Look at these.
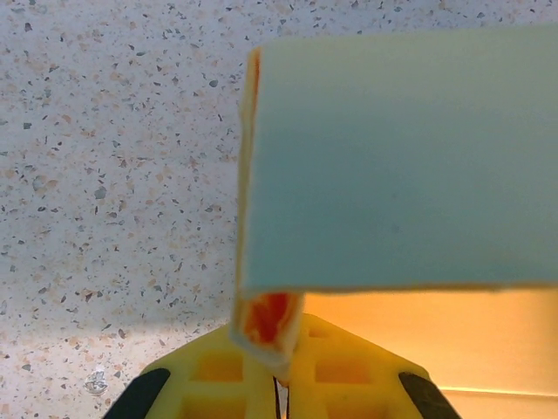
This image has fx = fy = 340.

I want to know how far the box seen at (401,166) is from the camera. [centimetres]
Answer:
about 4.3 centimetres
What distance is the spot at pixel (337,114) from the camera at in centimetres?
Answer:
about 4.5 centimetres
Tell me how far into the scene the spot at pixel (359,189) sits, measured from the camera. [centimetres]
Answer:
about 4.2 centimetres
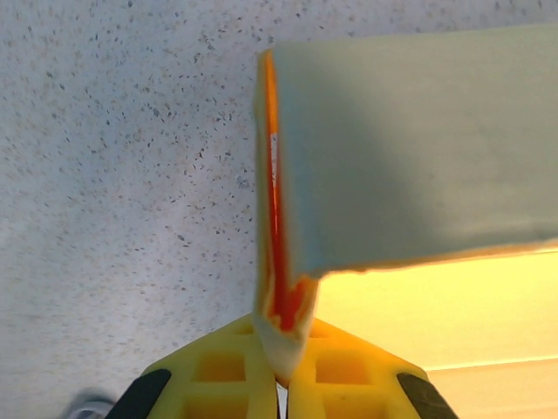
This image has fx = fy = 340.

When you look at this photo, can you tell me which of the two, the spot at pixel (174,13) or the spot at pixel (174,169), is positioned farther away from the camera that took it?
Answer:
the spot at pixel (174,169)
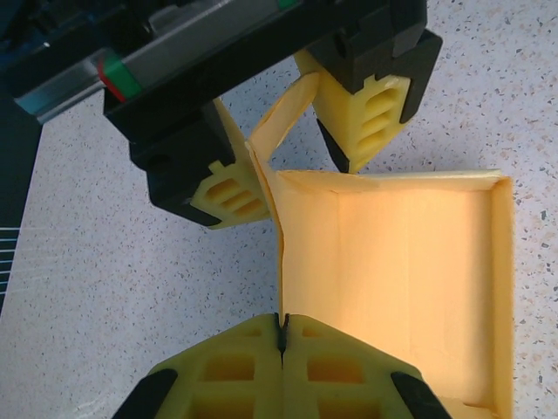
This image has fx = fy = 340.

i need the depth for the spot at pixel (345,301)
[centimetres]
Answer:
about 23.7 centimetres
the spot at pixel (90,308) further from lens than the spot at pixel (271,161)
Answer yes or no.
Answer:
yes
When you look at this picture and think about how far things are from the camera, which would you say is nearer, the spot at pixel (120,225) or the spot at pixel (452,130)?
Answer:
the spot at pixel (452,130)
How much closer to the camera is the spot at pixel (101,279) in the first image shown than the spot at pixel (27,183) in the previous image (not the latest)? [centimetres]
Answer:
13.5 centimetres
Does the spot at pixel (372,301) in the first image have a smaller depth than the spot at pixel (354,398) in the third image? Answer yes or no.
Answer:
no
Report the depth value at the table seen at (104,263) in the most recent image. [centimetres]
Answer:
about 41.3 centimetres
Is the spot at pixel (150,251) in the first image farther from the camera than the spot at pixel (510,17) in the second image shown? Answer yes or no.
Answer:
no
